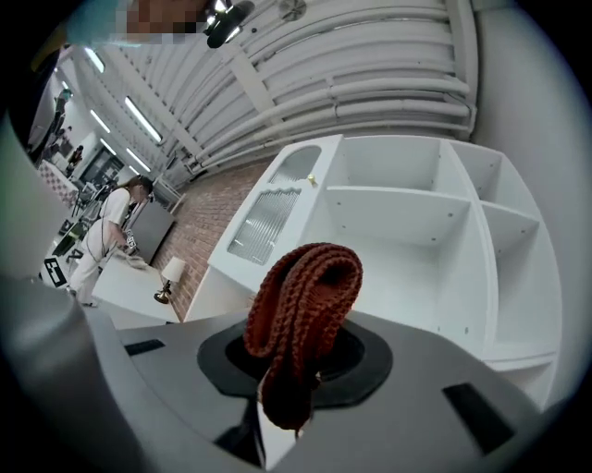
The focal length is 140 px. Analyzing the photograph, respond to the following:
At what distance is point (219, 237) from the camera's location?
3.446 feet

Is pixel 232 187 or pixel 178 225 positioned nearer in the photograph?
pixel 232 187

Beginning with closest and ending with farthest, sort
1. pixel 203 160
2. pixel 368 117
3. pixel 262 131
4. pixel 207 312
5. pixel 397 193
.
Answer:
pixel 397 193
pixel 207 312
pixel 368 117
pixel 262 131
pixel 203 160

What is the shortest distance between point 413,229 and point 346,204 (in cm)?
23.3

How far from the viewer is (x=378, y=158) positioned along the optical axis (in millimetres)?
507

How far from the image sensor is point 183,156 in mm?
2422

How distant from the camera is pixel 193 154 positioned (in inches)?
87.29

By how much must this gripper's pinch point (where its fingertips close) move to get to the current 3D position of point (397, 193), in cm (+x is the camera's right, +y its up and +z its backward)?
(25.4, 15.5, -19.1)

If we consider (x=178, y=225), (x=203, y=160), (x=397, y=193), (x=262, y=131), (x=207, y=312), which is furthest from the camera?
(x=203, y=160)

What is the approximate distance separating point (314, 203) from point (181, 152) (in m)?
3.80

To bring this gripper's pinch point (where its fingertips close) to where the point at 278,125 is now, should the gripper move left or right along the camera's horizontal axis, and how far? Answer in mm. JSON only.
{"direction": "left", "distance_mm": 171}

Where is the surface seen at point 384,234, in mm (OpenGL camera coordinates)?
(309, 2, -452)

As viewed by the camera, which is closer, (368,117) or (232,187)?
(368,117)

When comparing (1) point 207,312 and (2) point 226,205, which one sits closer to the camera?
(1) point 207,312

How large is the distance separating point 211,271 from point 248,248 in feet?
0.59

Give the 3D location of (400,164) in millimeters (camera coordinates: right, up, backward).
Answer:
(435, 297, -480)

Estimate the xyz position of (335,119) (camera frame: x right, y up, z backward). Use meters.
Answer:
(0.315, 0.963, -0.953)

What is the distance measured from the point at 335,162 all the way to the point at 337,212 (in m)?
0.18

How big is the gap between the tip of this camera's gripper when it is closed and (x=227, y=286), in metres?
0.47

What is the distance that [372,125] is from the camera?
33.32 inches

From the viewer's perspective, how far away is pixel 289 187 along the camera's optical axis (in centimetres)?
43.3

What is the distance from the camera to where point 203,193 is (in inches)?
73.96

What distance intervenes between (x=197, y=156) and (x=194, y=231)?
1.58 metres

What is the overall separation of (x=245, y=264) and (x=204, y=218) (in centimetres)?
139.1

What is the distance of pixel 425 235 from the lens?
35.9 centimetres

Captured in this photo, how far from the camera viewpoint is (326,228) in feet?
1.44

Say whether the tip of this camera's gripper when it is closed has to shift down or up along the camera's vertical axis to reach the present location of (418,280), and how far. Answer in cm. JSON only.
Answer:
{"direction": "down", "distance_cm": 9.6}
